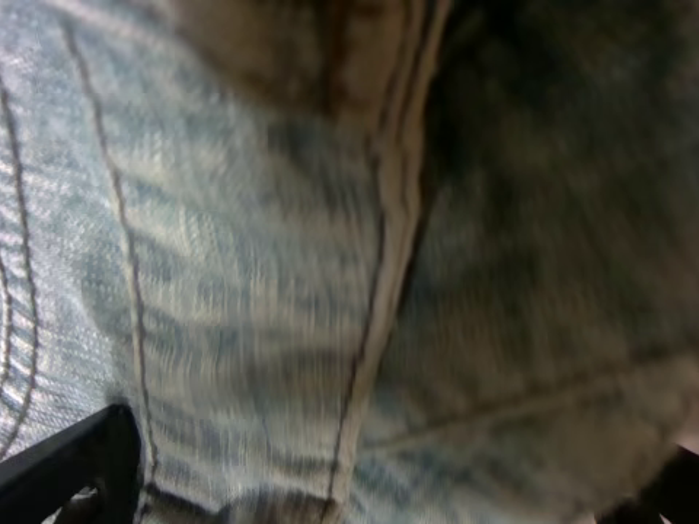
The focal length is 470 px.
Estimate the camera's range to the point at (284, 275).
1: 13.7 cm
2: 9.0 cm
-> 2
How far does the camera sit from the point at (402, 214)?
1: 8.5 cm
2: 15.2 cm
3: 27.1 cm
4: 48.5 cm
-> 1
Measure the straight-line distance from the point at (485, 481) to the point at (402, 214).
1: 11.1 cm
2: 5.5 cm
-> 2
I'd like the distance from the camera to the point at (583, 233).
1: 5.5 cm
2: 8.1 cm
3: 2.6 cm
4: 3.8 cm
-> 2
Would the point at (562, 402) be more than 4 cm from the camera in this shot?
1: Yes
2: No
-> 1
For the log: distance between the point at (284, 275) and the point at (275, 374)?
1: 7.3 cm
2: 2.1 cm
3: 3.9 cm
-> 2
